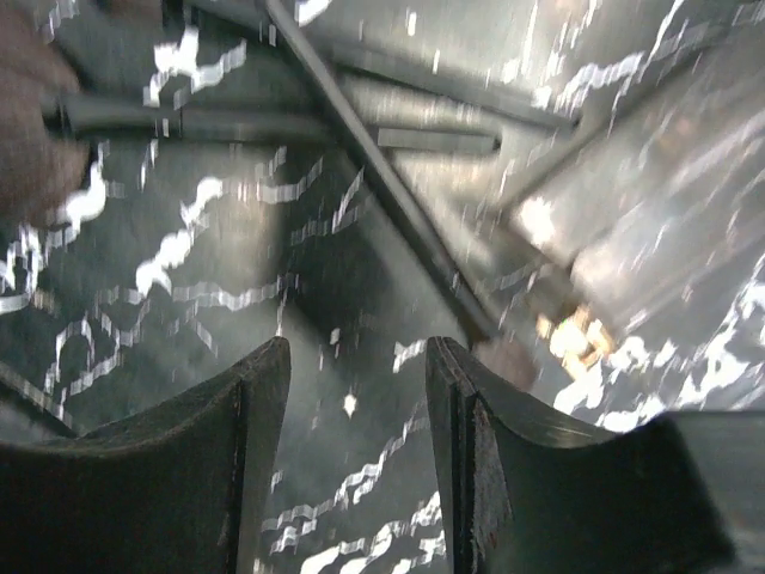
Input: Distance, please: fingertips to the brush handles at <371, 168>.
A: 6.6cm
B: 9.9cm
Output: A: 6.6cm
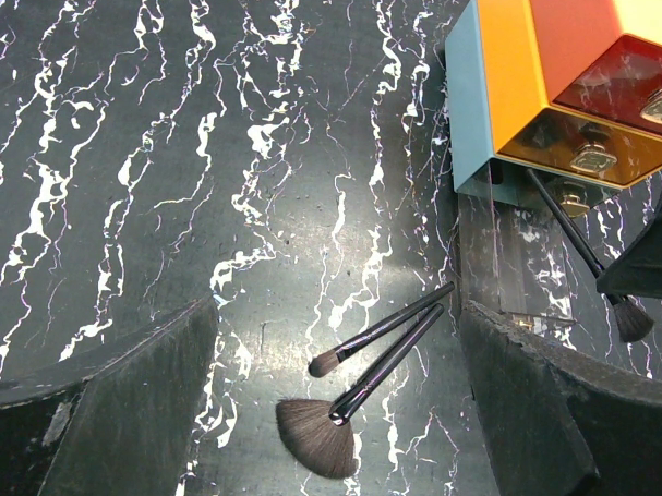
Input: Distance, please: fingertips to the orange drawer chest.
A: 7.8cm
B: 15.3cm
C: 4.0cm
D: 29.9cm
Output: D: 29.9cm
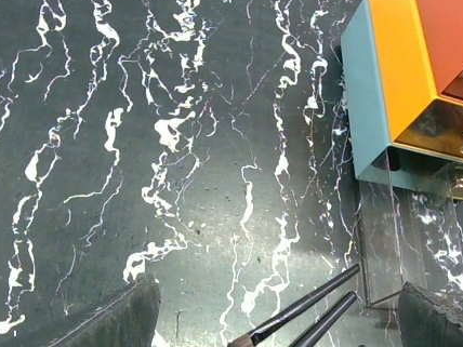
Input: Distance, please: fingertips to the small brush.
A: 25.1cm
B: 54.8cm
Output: A: 25.1cm
